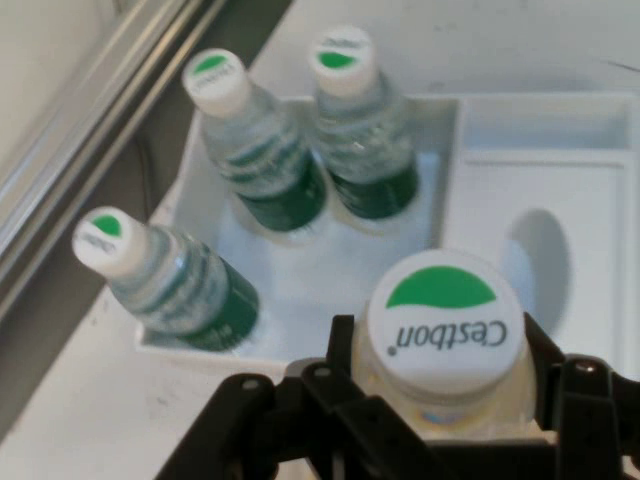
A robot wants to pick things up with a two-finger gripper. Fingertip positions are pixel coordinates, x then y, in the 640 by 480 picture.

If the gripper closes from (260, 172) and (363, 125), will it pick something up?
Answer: No

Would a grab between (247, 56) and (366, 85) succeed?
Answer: No

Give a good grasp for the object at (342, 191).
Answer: [[301, 116], [406, 73]]

